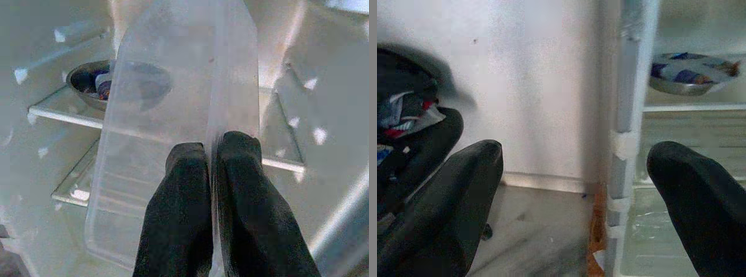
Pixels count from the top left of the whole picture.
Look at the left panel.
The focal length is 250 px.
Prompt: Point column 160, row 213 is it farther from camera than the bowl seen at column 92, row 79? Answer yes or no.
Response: no

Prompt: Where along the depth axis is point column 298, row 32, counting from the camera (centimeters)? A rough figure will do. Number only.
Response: 42

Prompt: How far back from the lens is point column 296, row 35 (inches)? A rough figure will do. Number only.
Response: 17

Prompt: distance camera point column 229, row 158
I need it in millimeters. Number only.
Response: 73

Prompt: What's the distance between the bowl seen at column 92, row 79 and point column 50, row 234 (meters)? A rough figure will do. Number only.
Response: 0.29

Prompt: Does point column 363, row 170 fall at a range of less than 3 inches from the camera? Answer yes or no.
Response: no

